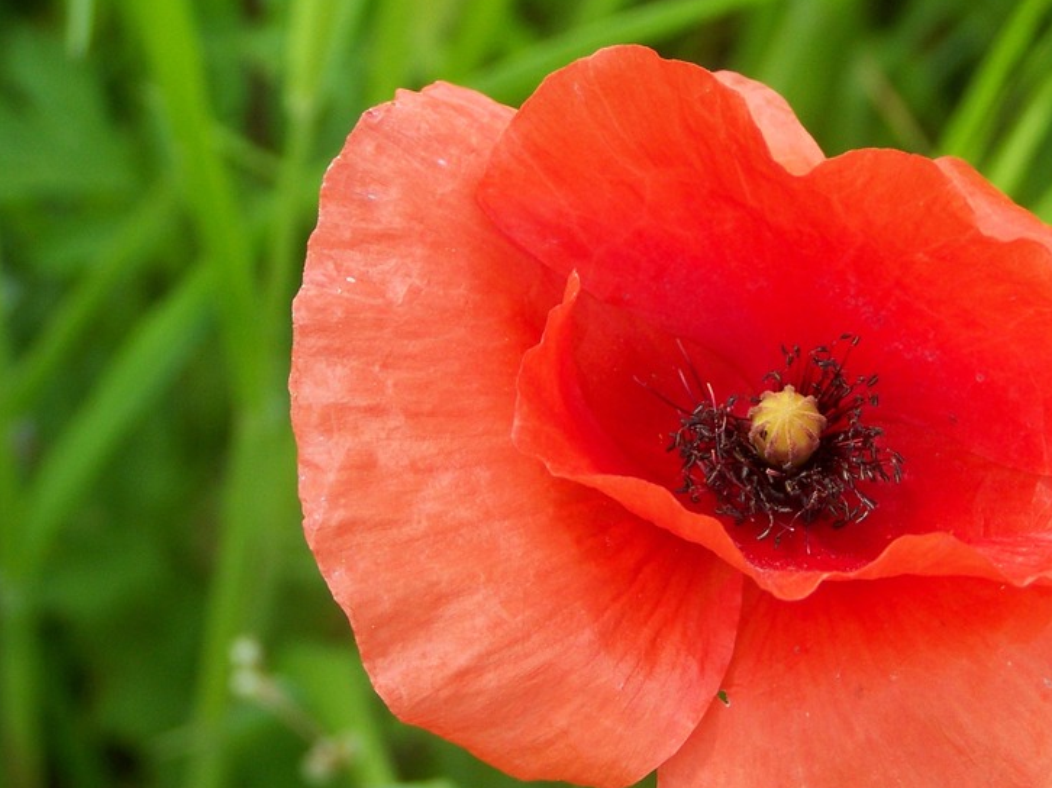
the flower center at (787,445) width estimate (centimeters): 1.6
